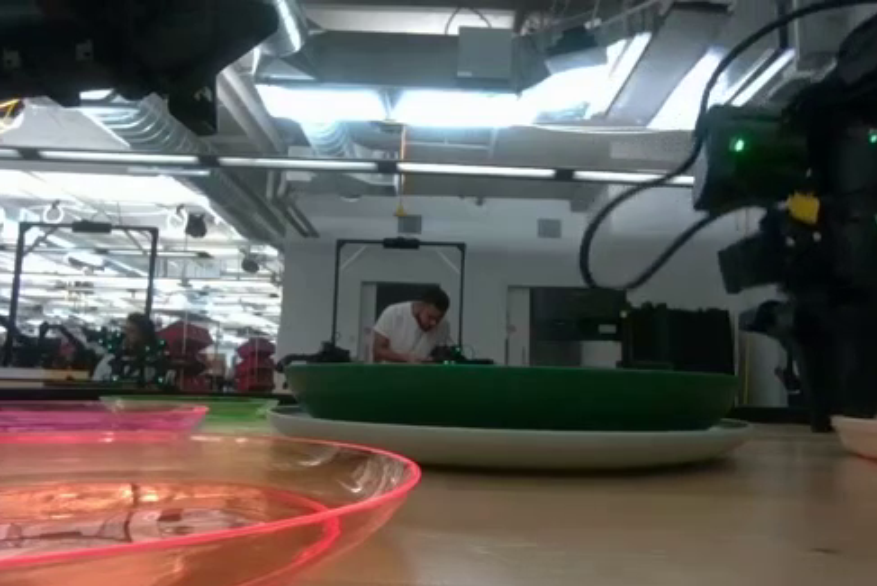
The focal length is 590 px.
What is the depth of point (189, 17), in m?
0.33
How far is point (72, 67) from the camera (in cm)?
33.3
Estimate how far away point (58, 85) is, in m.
0.34
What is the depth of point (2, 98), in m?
0.35
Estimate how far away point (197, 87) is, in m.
0.36
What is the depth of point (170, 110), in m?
0.40
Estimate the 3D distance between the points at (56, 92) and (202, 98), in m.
0.10
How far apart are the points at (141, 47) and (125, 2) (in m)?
0.02
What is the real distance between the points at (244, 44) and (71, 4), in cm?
9.4
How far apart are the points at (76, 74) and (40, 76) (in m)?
0.02
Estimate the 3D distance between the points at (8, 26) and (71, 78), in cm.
3.6
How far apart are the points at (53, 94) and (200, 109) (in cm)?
9.8
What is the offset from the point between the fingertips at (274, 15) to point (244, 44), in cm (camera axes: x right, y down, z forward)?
-1.9, 1.5, 0.3
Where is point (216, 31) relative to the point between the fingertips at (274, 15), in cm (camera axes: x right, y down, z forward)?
-2.9, 1.6, -1.3
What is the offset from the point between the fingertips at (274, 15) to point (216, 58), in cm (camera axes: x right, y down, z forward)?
-3.6, 2.3, 0.5
